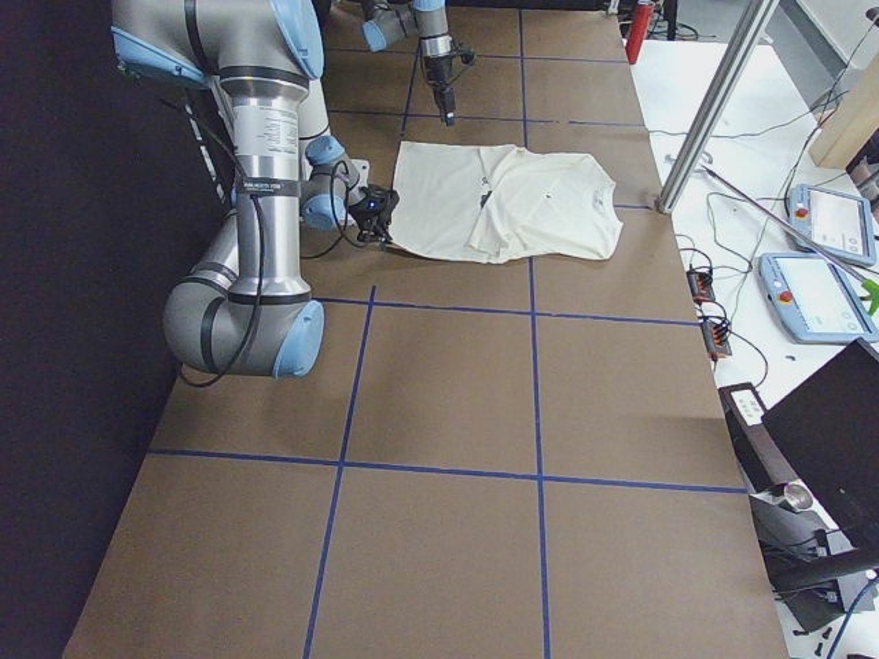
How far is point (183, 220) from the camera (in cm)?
119.6
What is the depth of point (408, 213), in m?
1.427
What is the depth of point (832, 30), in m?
3.428
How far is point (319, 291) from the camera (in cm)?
126.9
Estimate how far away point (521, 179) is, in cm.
150.8
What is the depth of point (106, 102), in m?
0.891
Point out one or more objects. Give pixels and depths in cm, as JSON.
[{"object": "black device with steel cup", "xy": [805, 555], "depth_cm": 97.8}, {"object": "black monitor", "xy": [826, 430], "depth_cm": 86.8}, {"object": "small black electronics box", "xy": [699, 282], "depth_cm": 137.7}, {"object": "red cylinder", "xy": [643, 19], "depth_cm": 196.0}, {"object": "aluminium frame post", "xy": [712, 113], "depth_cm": 117.2}, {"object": "metal reacher grabber stick", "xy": [860, 265], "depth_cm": 144.5}]
